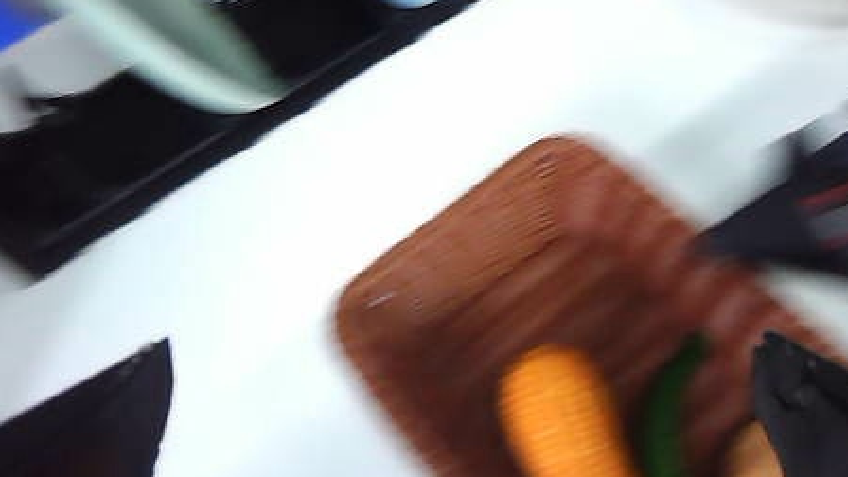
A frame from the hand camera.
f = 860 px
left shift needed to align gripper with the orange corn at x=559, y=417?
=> no
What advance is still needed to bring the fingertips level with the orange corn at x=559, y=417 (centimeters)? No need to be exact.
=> 24 cm forward.
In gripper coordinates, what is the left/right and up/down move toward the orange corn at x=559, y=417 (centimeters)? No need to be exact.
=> 5 cm right and 18 cm down.
